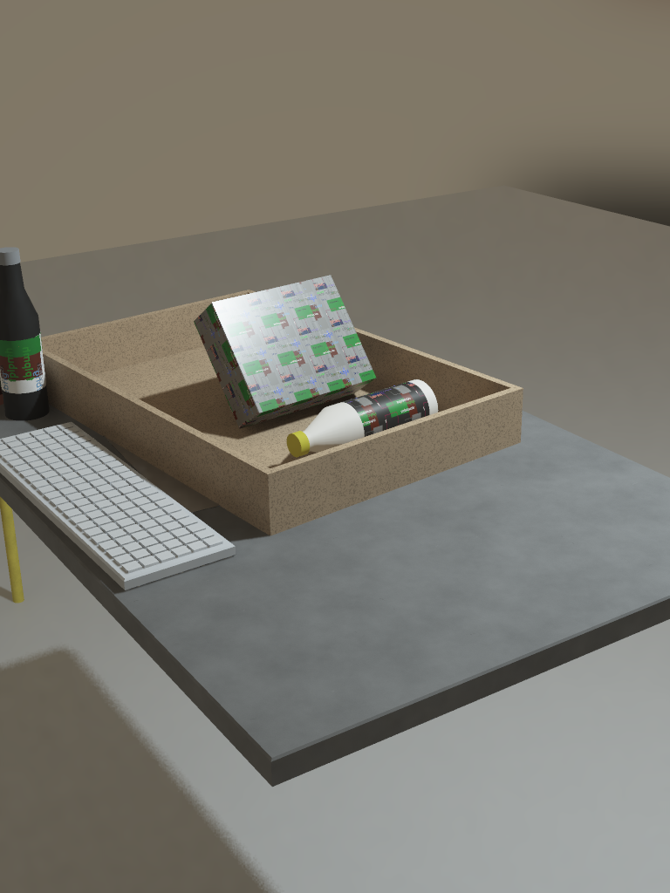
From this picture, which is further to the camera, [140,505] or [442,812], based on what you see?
[442,812]

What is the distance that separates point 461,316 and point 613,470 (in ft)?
12.430

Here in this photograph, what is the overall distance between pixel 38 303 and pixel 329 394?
410.5 centimetres

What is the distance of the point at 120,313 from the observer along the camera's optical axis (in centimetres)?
535.1

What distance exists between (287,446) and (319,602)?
15.25 inches

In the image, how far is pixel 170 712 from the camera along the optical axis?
2.659m

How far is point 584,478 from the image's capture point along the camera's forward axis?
148.4 centimetres

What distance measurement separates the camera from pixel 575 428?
4.082 m

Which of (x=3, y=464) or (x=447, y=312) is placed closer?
(x=3, y=464)

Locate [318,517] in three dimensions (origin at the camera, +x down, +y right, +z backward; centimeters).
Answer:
(8.1, -1.8, -139.7)

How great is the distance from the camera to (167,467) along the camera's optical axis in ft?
4.948

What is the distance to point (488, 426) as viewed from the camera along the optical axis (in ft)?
5.041

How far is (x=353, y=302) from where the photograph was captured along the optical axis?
5454 millimetres

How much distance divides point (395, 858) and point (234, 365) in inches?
42.96

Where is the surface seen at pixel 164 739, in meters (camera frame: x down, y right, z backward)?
(0.613, -0.357, -2.572)

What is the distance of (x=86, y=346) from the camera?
1817 millimetres

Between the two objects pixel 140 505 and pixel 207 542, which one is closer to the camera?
pixel 207 542
